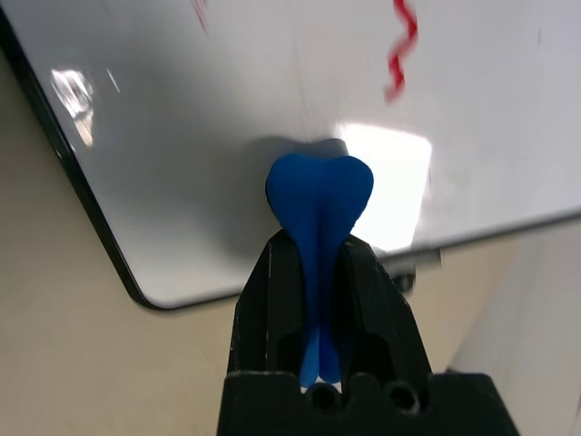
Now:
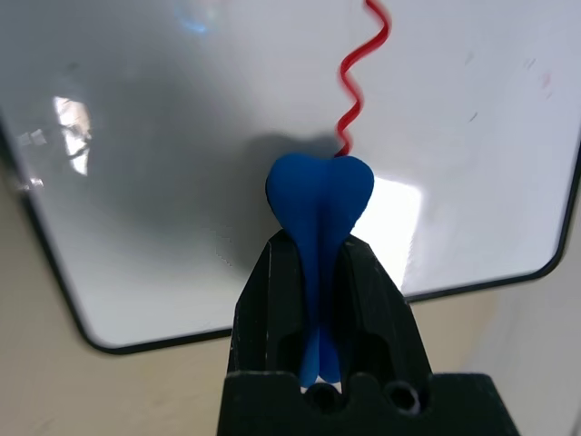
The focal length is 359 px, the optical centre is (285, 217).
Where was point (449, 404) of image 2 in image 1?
on the gripper
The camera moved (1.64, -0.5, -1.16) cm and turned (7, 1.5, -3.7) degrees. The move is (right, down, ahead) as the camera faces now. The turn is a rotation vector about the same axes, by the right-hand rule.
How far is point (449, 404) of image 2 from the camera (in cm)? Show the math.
Same point in image 1: it moves with the camera, so can't triangulate
Depth by eye ≈ 6.2 cm
